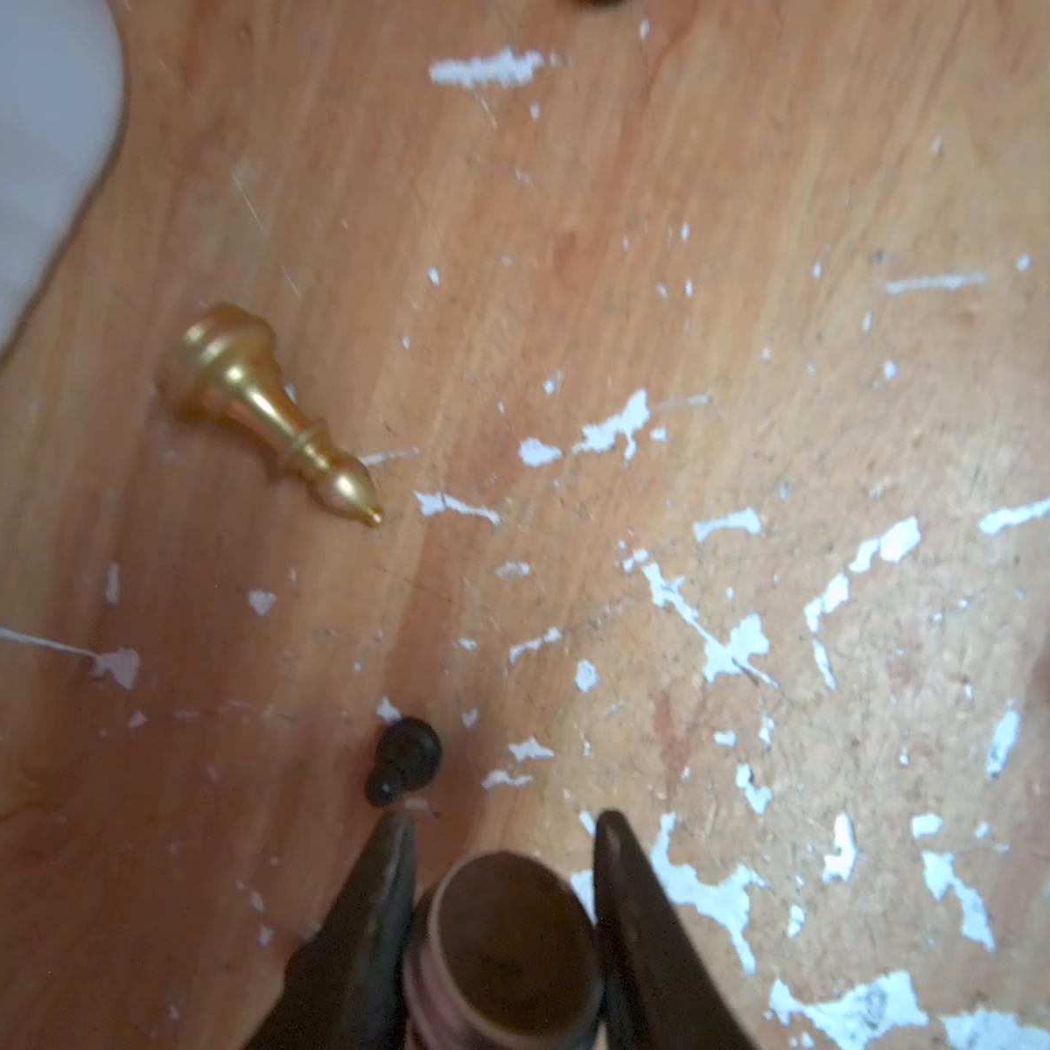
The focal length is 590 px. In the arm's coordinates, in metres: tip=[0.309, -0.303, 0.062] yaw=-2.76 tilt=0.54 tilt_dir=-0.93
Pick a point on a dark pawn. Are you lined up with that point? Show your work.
Dark pawn: at (409, 745)
Spot straight below the gripper: (504, 840)
Error right in the image ≈ -0.028 m
Error up in the image ≈ 0.002 m
Image right, in the arm's axes = (cos(yaw), sin(yaw)) = (cos(-2.76), sin(-2.76)) = (-0.928, -0.372)
Image up, in the arm's axes = (-sin(yaw), cos(yaw)) = (0.372, -0.928)
Move = error right · image right + error up · image up = -0.028 · (-0.928, -0.372) + 0.002 · (0.372, -0.928) = (0.027, 0.009) m
New position = tip + move = (0.309, -0.303) + (0.027, 0.009) = (0.336, -0.294) m
Distance to move = √(0.027² + 0.009²) = 0.028 m
Lined up (within 0.02 m)? 0.028 ≥ 0.02, so no
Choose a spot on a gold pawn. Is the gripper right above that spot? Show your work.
Gold pawn: at (217, 381)
Spot straight below the gripper: (504, 840)
Error right in the image ≈ -0.068 m
Error up in the image ≈ 0.079 m
Image right, in the arm's axes = (cos(yaw), sin(yaw)) = (cos(-2.76), sin(-2.76)) = (-0.928, -0.372)
Image up, in the arm's axes = (-sin(yaw), cos(yaw)) = (0.372, -0.928)
Move = error right · image right + error up · image up = -0.068 · (-0.928, -0.372) + 0.079 · (0.372, -0.928) = (0.092, -0.048) m
New position = tip + move = (0.309, -0.303) + (0.092, -0.048) = (0.401, -0.351) m
Distance to move = √(0.092² + (-0.048)²) = 0.104 m
Lined up (within 0.02 m)? 0.104 ≥ 0.02, so no
